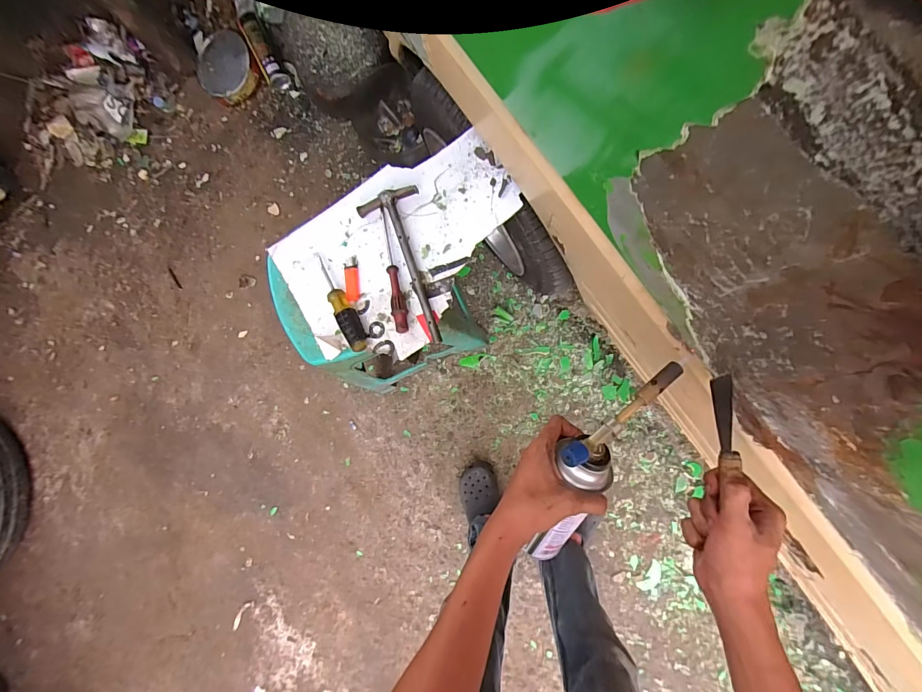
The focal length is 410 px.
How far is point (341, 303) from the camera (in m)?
0.648
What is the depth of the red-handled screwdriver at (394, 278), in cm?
65.6
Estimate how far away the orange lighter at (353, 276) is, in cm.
68.1
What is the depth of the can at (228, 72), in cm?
122.2
